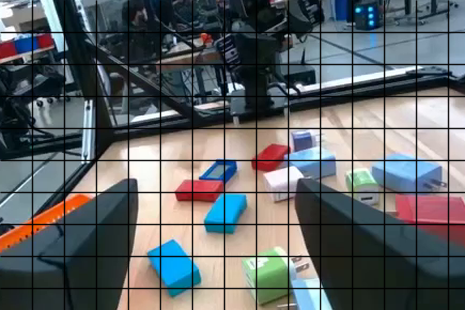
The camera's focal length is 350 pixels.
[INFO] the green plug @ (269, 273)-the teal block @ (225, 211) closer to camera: green plug
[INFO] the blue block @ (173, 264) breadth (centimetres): 3.5
